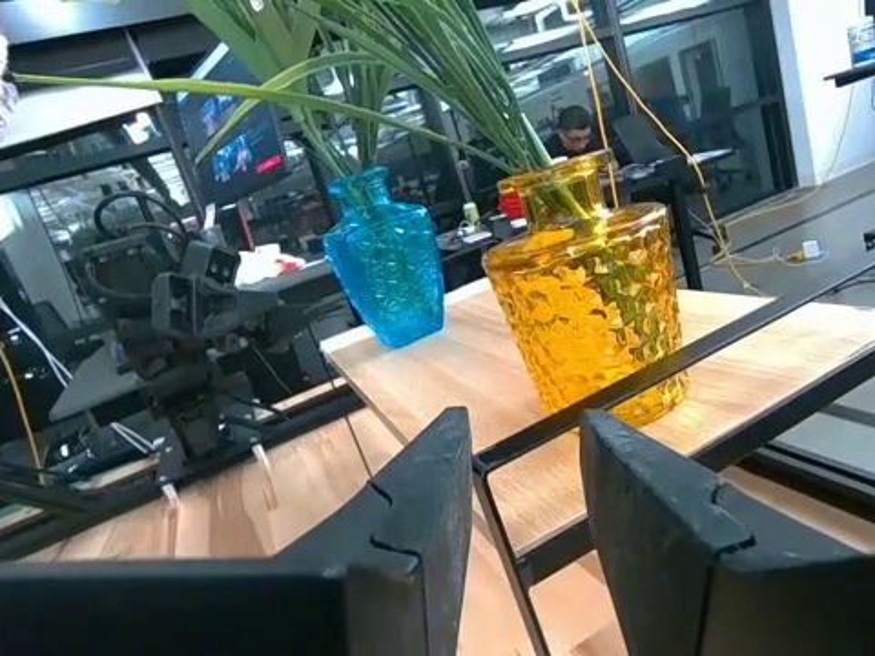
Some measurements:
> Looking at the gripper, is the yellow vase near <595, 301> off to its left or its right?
right
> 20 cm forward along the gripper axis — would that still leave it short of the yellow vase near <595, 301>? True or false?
False.
